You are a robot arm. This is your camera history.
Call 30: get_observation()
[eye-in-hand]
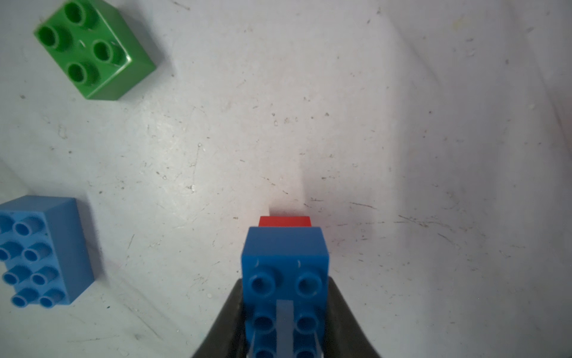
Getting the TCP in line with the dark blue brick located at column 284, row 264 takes 0.0in to the right and 1.1in up.
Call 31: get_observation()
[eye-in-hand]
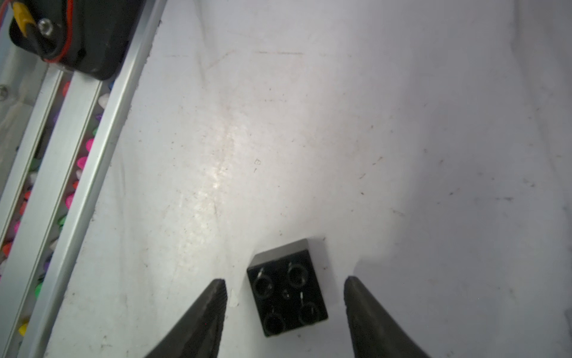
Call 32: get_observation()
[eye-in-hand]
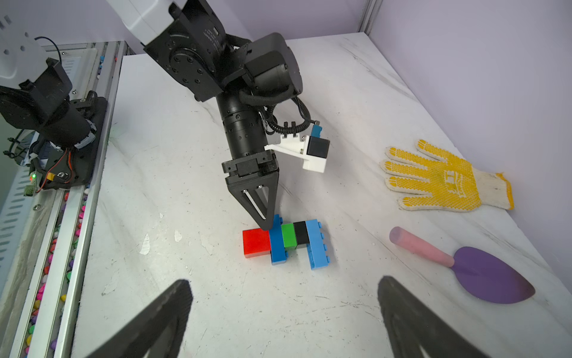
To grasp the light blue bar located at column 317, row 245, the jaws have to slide right.
